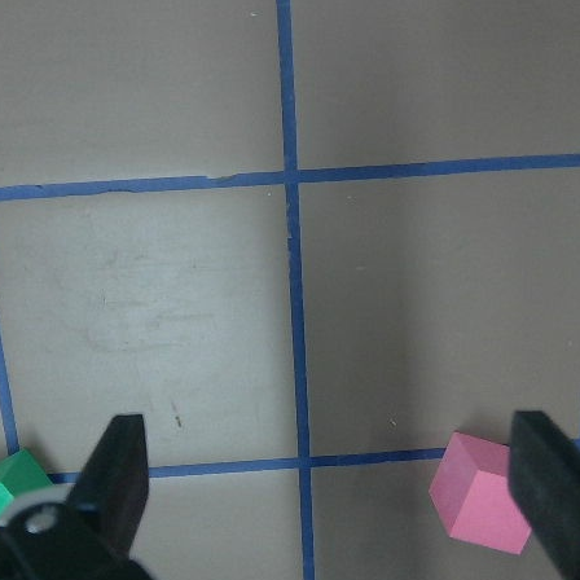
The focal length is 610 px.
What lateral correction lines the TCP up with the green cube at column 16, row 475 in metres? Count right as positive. -0.228
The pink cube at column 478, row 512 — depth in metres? 0.458
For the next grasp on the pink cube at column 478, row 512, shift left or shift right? right
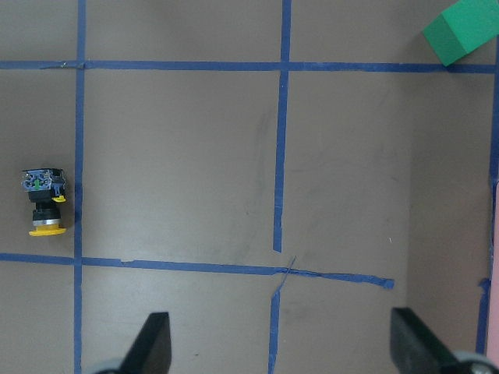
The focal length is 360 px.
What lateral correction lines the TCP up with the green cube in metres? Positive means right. +0.192
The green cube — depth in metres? 0.343
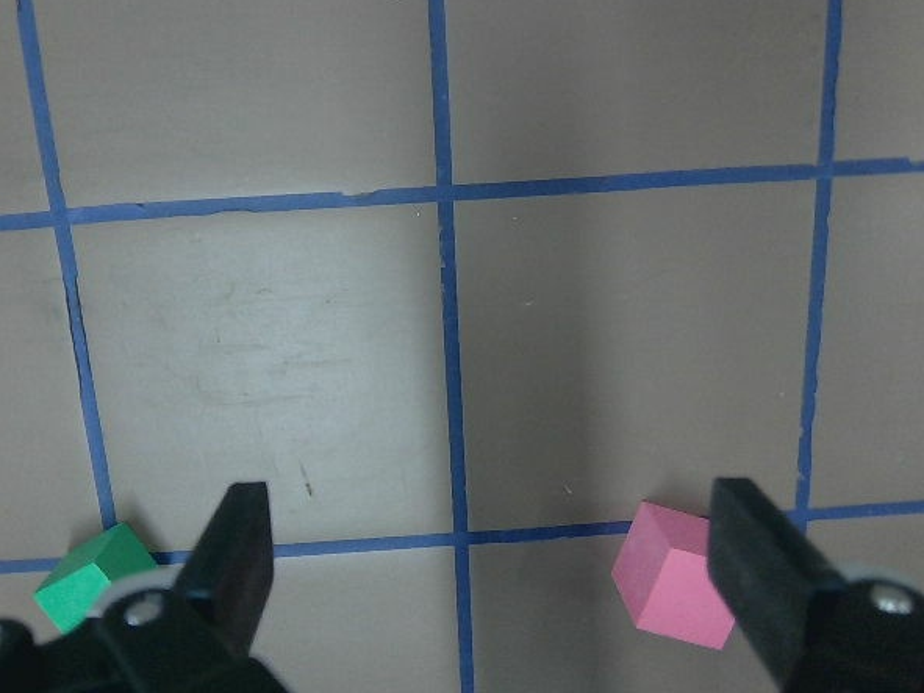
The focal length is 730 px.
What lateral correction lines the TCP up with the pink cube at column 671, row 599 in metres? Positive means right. +0.130
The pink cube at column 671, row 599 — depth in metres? 0.458
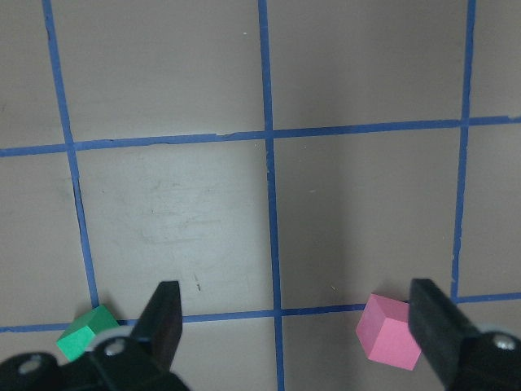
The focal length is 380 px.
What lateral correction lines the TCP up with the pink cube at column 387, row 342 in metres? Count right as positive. +0.129
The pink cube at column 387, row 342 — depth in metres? 0.460
